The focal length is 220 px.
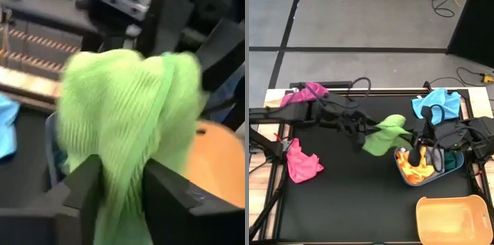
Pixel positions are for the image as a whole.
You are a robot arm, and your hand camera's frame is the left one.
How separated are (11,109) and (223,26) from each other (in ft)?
1.760

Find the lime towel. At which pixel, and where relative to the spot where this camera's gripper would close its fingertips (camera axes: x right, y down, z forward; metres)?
(117, 163), offset (0.000, -0.003, -0.019)

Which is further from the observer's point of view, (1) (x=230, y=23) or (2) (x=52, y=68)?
(2) (x=52, y=68)

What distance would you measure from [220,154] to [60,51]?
2.510m

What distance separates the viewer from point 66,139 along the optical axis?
108 millimetres

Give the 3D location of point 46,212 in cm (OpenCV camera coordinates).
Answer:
(-1.2, 1.4, 3.4)

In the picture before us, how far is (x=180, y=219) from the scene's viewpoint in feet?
0.207

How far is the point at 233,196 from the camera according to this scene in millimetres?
550

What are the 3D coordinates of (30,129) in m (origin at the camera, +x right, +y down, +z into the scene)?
(-0.245, 0.017, 0.561)

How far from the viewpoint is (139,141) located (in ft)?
0.292

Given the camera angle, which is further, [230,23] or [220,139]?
[220,139]

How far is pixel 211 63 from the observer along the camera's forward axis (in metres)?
0.148

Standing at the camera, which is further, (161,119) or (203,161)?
(203,161)

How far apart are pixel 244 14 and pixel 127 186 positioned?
15.2 cm

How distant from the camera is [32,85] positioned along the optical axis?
2.237ft

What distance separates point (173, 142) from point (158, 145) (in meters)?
0.015

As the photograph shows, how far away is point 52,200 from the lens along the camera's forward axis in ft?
0.197

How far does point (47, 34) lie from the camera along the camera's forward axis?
2943 mm
